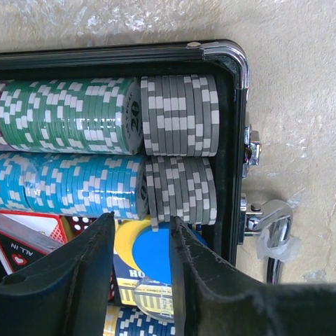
TCP to the open black poker case at [67, 51] along tool axis	6.6cm.
finger-to-chip rows at [67, 115] gap	6.2cm.
the open black poker case at [67, 51] sideways correction	3.8cm to the left.
